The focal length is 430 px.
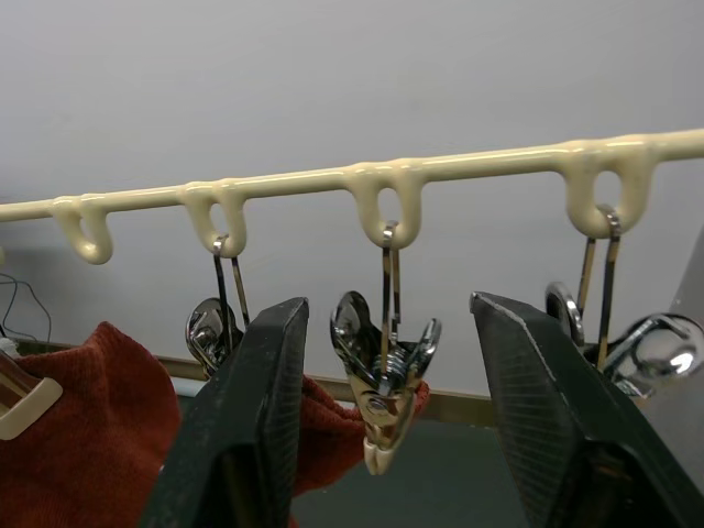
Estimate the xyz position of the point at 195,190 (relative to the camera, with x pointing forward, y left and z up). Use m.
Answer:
(0.129, 0.047, 0.021)

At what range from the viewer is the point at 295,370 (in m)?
0.081

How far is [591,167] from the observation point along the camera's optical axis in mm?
114

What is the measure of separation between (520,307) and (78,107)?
0.945 meters

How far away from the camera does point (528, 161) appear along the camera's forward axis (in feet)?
0.336

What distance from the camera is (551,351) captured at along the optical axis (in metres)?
0.070

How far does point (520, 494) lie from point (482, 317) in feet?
0.129

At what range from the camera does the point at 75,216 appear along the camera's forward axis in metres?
0.151

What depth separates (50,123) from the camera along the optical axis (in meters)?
0.816

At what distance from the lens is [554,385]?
0.065 metres

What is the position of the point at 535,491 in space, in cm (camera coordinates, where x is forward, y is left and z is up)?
(7.1, -3.1, -3.9)

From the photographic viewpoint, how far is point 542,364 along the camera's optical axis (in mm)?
69

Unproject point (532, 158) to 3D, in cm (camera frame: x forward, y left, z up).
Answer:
(10.4, -4.4, 2.4)

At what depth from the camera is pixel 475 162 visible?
0.334 ft
